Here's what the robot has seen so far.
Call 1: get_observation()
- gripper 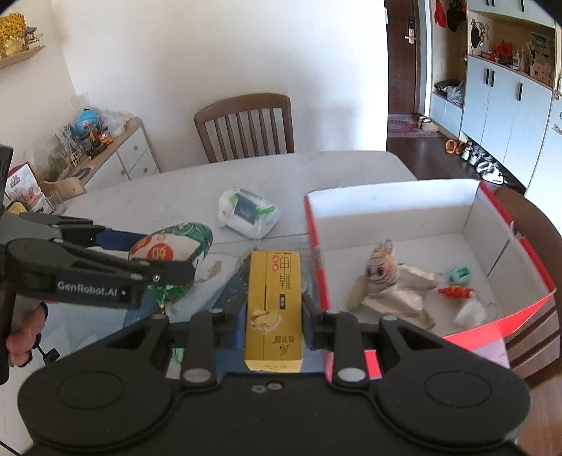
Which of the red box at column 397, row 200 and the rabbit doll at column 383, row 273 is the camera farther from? The red box.
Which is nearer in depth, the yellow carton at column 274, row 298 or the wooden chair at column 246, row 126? The yellow carton.
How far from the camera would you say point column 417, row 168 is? Roughly 1.869 m.
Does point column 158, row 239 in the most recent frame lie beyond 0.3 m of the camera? Nope.
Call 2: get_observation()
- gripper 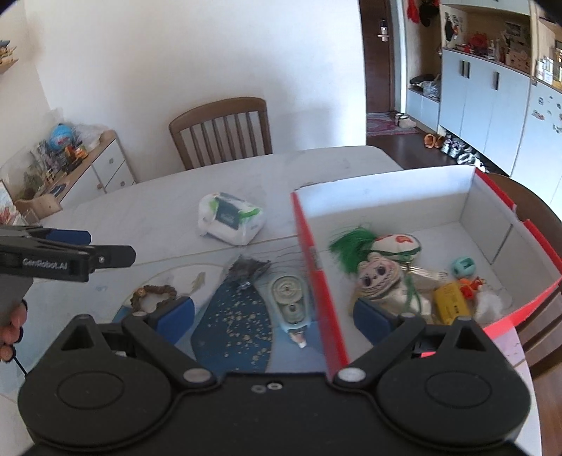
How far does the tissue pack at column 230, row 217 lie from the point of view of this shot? Roughly 0.397 m.
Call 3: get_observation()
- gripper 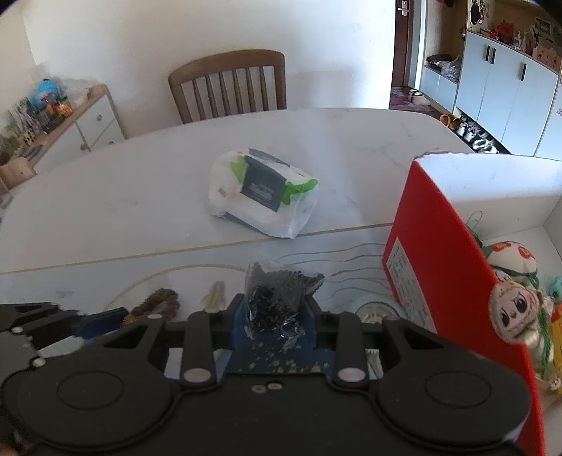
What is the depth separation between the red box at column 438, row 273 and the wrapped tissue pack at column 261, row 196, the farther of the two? Roughly 0.115 m.
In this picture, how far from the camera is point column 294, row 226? Roughly 0.235 m.
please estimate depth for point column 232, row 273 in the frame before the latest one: Roughly 0.333 m.
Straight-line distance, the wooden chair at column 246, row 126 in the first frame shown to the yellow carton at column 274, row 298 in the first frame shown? Roughly 1.203 m.
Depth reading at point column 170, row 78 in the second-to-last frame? Roughly 0.965 m.
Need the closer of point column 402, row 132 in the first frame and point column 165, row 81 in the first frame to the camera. Point column 165, row 81 in the first frame.
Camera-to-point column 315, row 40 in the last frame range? Roughly 0.835 m.
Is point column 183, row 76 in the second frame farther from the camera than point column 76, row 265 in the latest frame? Yep.
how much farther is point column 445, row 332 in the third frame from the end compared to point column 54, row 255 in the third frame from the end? Roughly 0.161 m.
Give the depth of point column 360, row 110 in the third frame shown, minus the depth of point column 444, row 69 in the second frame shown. -1.188 m.
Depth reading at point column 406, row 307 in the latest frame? Roughly 0.174 m.
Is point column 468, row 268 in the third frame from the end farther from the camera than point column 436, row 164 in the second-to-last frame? Nope.
